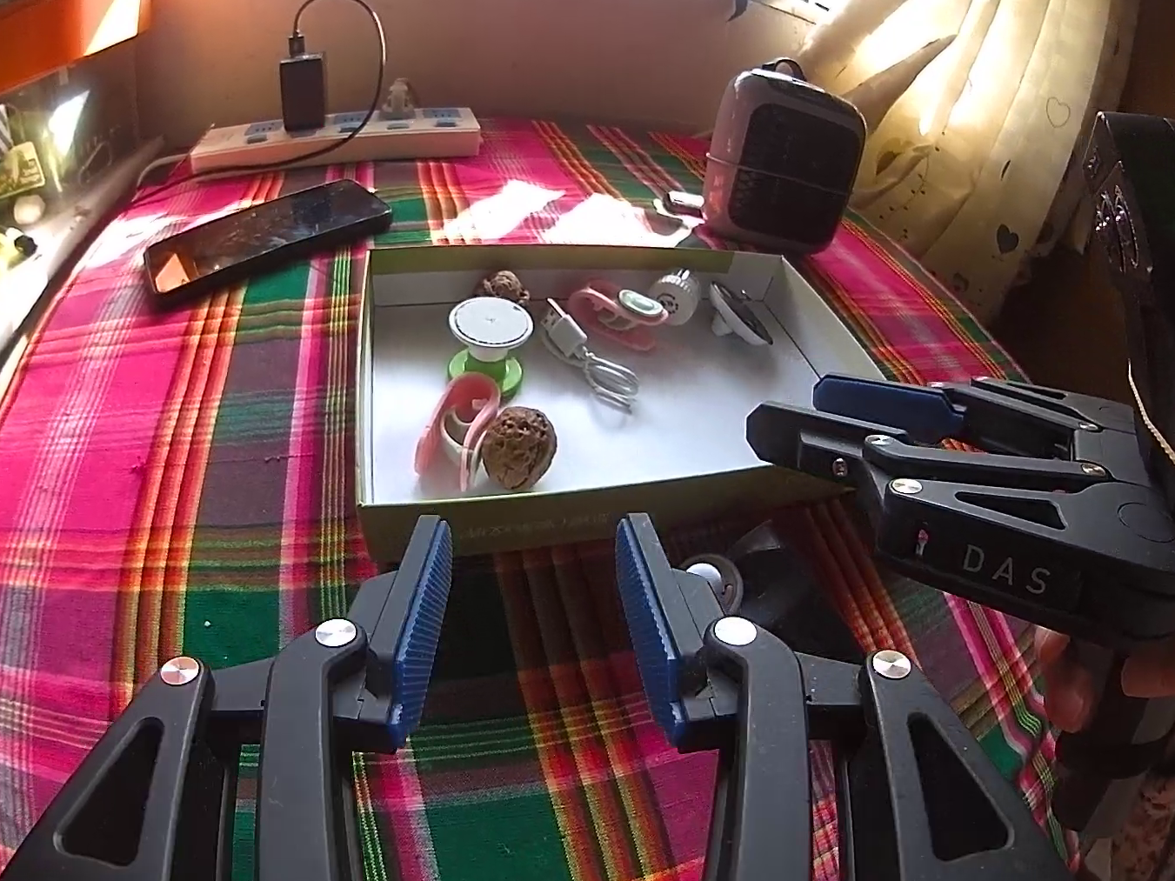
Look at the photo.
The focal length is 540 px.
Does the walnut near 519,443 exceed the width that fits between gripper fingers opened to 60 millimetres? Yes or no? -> No.
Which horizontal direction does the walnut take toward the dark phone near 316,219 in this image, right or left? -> left
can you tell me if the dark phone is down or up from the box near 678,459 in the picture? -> up
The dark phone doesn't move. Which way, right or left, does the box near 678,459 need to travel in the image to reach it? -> left
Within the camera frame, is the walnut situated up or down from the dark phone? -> down
